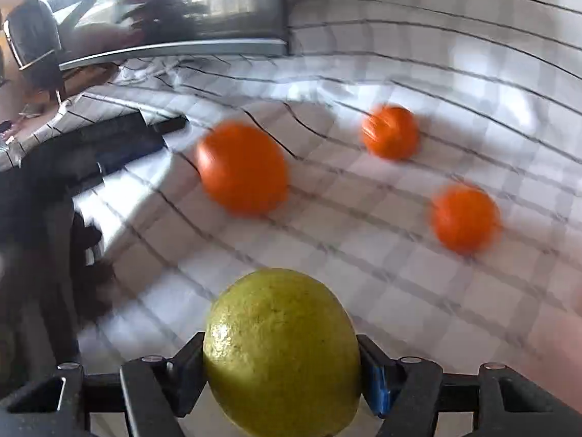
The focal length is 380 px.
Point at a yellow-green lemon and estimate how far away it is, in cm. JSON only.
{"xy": [282, 357], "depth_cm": 10.2}
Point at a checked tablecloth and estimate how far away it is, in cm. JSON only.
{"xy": [505, 75], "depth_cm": 25.5}
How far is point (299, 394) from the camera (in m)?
0.101
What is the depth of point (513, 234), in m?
0.236
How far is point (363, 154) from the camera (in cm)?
33.7
